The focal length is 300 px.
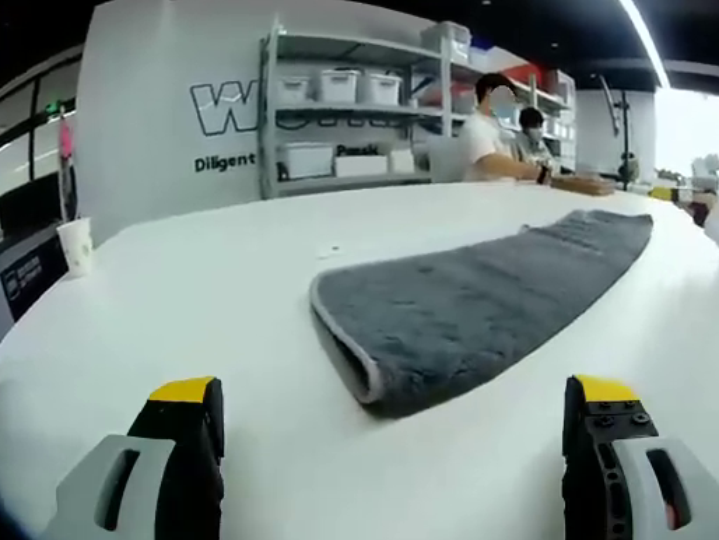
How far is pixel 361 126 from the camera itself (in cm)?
263.8

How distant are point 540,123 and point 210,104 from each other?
2672mm

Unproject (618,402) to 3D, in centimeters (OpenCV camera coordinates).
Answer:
(8.3, 4.6, 6.2)

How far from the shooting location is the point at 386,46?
189.4 cm

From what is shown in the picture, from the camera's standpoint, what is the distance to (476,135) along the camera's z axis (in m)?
1.309

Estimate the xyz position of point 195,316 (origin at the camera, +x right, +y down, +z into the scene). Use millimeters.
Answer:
(-145, 42, 230)

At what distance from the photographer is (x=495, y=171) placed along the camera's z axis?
4.235 feet

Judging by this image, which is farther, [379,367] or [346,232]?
[346,232]

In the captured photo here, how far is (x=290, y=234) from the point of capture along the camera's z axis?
1.568 feet

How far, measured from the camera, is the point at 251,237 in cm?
47.6

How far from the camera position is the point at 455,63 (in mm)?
2194

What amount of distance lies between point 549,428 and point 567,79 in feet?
19.821

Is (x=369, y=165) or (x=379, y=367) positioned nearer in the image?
(x=379, y=367)

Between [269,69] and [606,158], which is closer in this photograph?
[269,69]

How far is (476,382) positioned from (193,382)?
0.138m

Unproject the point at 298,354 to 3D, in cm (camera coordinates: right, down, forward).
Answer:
(-4.0, 5.5, 18.4)

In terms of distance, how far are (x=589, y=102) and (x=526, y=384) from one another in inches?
279.45

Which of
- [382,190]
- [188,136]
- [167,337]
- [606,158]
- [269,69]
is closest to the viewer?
[167,337]

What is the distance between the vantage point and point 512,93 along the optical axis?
127.8 cm

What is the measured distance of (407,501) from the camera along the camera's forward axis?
8.8 cm

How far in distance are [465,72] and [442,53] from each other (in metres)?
0.561

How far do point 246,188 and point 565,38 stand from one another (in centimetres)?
474.4

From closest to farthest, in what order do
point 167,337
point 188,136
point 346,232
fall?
1. point 167,337
2. point 346,232
3. point 188,136
